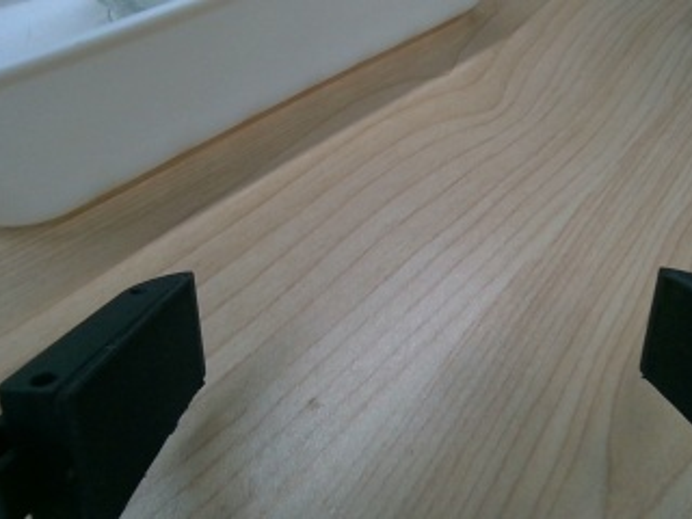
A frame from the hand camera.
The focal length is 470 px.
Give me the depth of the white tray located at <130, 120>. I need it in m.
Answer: 0.129
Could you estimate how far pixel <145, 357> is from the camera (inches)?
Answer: 2.9
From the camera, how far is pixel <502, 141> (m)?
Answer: 0.163
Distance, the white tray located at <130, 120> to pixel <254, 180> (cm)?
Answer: 3.8
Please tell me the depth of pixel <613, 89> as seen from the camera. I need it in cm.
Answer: 18.2
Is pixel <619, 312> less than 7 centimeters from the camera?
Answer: no
